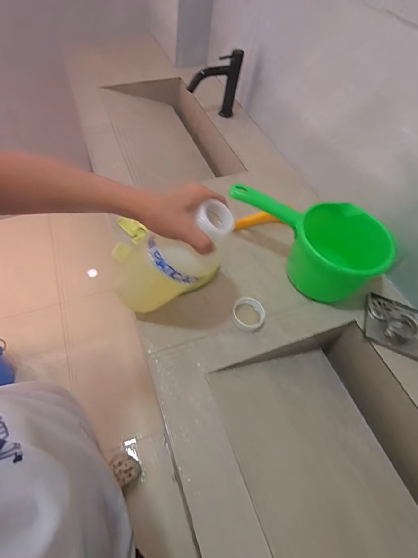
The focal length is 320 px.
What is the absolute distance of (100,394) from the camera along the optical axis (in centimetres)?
131.1

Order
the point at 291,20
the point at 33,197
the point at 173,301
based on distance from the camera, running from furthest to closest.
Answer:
the point at 291,20 > the point at 173,301 > the point at 33,197

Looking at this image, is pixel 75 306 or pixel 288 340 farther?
pixel 75 306

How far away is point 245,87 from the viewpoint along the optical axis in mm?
834

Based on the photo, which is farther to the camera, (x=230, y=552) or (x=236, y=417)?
(x=236, y=417)

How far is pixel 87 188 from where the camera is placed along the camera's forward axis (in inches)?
12.75

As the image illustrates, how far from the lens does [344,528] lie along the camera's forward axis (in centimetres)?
47.4

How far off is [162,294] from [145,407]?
3.062 ft

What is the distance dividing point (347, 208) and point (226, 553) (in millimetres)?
484

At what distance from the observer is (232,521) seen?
424mm

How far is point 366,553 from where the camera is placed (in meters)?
0.467

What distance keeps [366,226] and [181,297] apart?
0.328 meters

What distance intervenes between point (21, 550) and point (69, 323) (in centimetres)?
128.2

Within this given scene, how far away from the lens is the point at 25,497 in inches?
10.52

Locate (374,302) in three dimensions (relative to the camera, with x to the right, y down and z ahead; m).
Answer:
(0.274, 0.029, 0.589)

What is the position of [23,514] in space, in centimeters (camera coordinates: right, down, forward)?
(-13.9, 17.0, 25.9)

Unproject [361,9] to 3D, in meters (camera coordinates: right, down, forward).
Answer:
(0.276, -0.489, 0.538)

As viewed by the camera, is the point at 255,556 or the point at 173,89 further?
the point at 173,89

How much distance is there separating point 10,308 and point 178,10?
4.393 feet

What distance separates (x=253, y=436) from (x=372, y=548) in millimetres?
178

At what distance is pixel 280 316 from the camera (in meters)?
0.561

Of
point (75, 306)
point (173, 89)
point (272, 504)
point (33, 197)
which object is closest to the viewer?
point (33, 197)

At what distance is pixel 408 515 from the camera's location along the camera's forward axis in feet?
1.733
